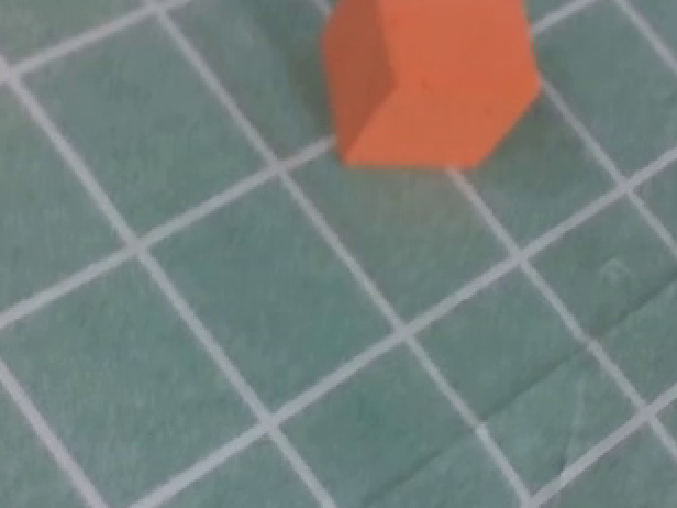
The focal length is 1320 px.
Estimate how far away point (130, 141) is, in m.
0.30
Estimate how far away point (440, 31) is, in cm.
29.3
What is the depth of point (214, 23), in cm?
32.1
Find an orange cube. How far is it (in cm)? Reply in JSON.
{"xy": [427, 56], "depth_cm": 29.0}
